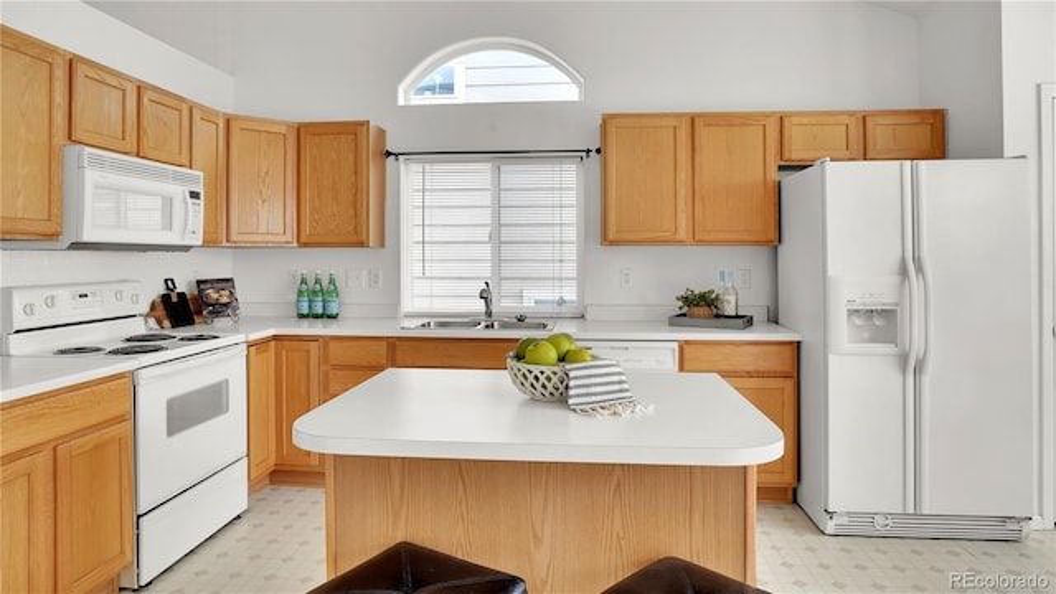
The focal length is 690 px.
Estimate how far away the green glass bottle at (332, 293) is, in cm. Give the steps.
Edge pixels: (332, 272), (332, 318)
Actual size ≈ 28.1 cm
Apparent size = 318 - 272 = 46 px
Depth = focal length × actual size / apparent size = 690 × 28.1 / 46 = 421.5 cm
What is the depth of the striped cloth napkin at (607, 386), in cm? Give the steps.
Edge pixels: (566, 404), (640, 404)
Actual size ≈ 17.3 cm
Apparent size = 640 - 566 = 74 px
Depth = focal length × actual size / apparent size = 690 × 17.3 / 74 = 161.3 cm
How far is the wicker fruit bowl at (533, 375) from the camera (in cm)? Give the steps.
Edge pixels: (506, 369), (567, 383)
Actual size ≈ 15.3 cm
Apparent size = √((567 - 506)² + (383 - 369)²) = 63 px
Depth = focal length × actual size / apparent size = 690 × 15.3 / 63 = 167.6 cm
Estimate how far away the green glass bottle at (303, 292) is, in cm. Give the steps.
Edge pixels: (303, 272), (302, 318)
Actual size ≈ 27.8 cm
Apparent size = √((303 - 302)² + (318 - 272)²) = 46 px
Depth = focal length × actual size / apparent size = 690 × 27.8 / 46 = 417.0 cm
